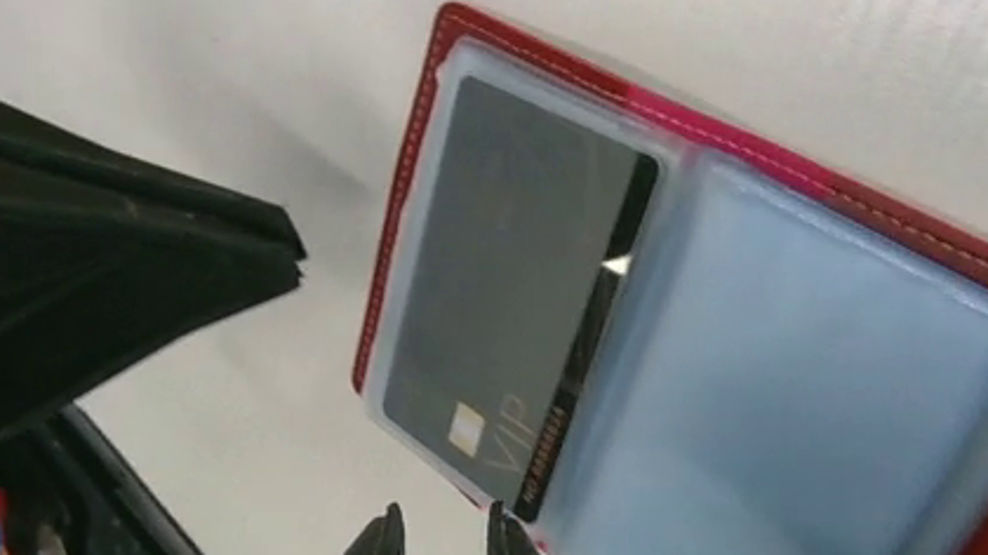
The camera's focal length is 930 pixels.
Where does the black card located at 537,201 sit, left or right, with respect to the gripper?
To bring the tool in line with the black card located at 537,201, nudge it right.
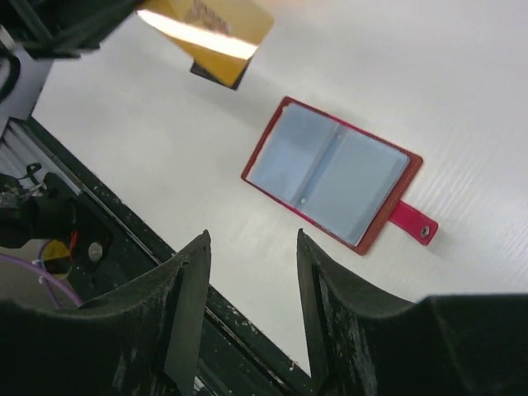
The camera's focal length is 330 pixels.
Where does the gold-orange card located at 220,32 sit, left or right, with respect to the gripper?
To bring the tool in line with the gold-orange card located at 220,32, nudge it left.
